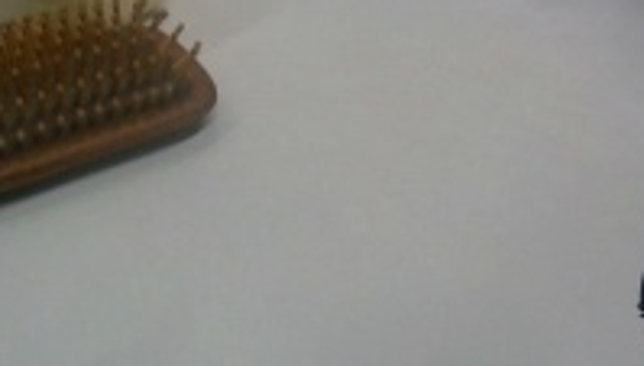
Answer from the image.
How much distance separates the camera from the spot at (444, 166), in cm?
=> 28.2 centimetres
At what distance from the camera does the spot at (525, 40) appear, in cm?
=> 35.6 centimetres
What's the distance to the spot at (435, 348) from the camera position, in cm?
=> 21.9 centimetres
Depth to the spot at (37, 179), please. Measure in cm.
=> 25.4 centimetres
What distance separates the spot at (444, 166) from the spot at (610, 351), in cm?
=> 9.0 centimetres
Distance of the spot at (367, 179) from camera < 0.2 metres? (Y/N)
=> N
